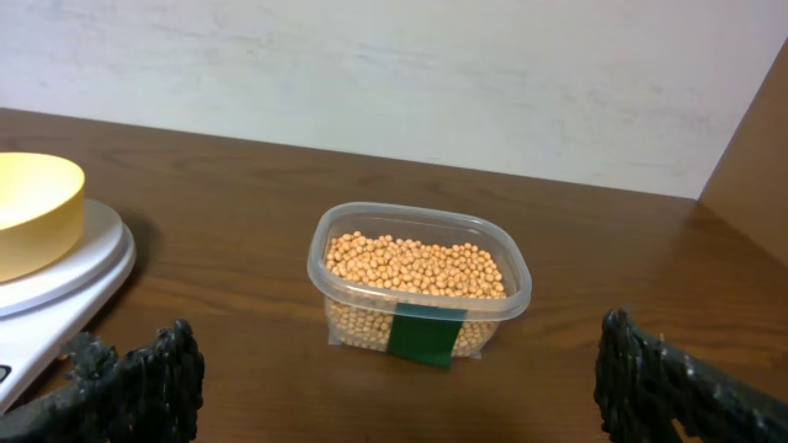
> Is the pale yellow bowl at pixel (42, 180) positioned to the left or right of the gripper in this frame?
left
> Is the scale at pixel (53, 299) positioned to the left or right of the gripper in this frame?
left
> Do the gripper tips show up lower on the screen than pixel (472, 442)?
no
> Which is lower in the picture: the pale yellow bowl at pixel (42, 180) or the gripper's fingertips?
the gripper's fingertips
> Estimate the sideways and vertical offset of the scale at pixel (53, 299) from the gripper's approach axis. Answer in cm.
left: 22.5 cm, down: 8.7 cm
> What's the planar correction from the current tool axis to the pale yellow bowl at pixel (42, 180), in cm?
left: 26.9 cm, down: 2.8 cm
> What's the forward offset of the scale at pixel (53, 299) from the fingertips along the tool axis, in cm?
14.5 cm
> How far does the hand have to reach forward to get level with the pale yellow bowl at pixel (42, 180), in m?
0.216 m
